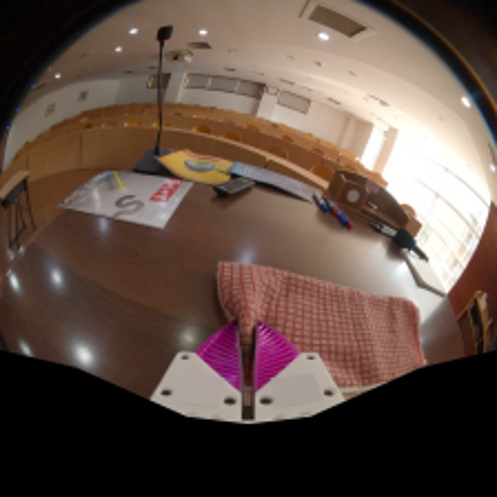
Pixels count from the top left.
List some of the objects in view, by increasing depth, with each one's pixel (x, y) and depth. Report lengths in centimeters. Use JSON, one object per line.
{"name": "black gooseneck microphone", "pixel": [149, 163], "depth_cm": 44.3}
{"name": "black remote control", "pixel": [238, 185], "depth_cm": 47.1}
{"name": "blue booklet", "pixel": [291, 185], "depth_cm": 63.1}
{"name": "wooden chair", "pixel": [280, 151], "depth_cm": 240.1}
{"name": "wooden chair", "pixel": [322, 171], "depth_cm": 241.6}

